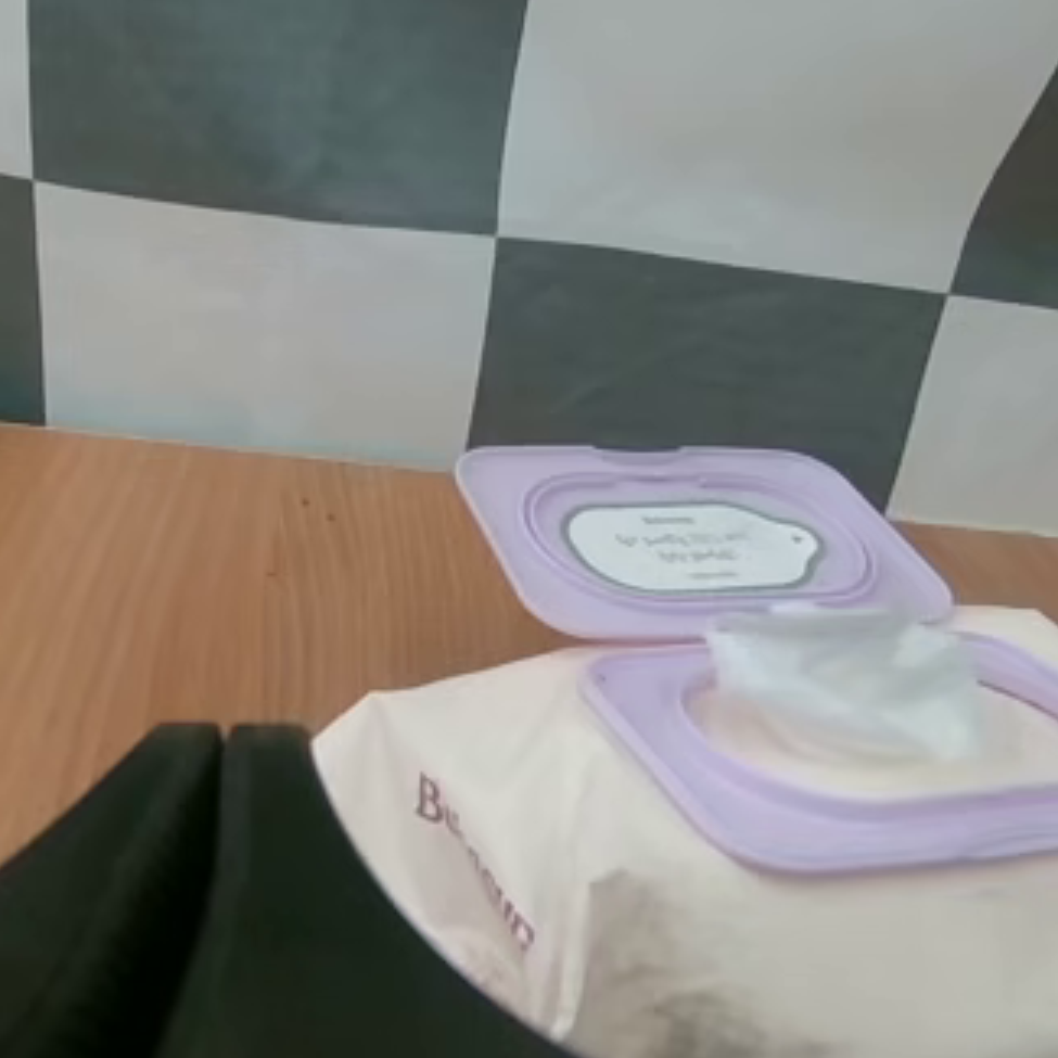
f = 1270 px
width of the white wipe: 2.5 centimetres.
